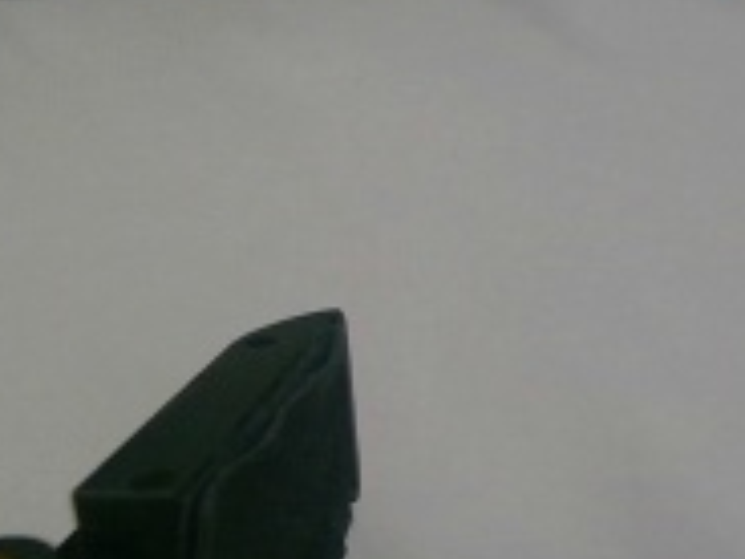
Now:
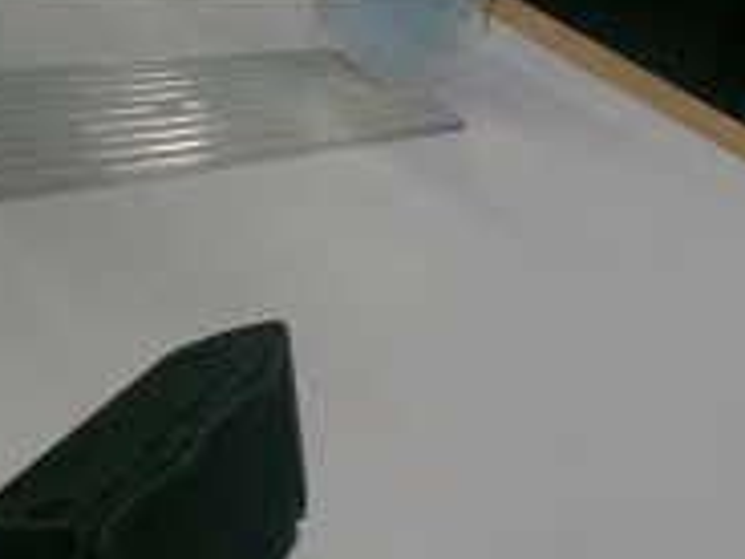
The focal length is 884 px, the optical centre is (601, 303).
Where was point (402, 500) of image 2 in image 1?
[501, 315]
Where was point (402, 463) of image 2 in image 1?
[499, 280]
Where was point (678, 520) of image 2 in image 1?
out of view
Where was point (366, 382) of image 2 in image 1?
[456, 199]
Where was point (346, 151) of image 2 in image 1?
out of view
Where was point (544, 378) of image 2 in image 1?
[639, 209]
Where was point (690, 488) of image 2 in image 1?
out of view
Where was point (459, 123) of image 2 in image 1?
out of view
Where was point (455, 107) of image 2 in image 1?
out of view
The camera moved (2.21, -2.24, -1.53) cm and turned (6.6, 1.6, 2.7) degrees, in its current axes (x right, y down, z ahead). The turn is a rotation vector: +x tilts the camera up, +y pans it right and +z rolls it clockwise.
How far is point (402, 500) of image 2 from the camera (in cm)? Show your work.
Match in image 1: (501, 315)
Lens distortion: small
With the camera's turn undone = (501, 315) rotated by (-6.6, -1.6, -2.7) degrees = (478, 423)
Shift in y = 423 - 500 = -77 px
Pixels from centre = 423 - 303 = 120 px
Depth = (focal length * move down - pixels from centre * move ahead) / shift = (884 * (-2.24) - 120 * (-1.53)) / (-77) = (-1980.16 - (-183.6)) / (-77) = -1796.56 / (-77) = 23.3 cm
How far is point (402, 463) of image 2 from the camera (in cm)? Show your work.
Match in image 1: (499, 280)
Lens distortion: small
With the camera's turn undone = (499, 280) rotated by (-6.6, -1.6, -2.7) degrees = (475, 388)
Shift in y = 388 - 463 = -75 px
Pixels from centre = 388 - 303 = 85 px
Depth = (focal length * move down - pixels from centre * move ahead) / shift = (884 * (-2.24) - 85 * (-1.53)) / (-75) = (-1980.16 - (-130.05)) / (-75) = -1850.11 / (-75) = 24.7 cm
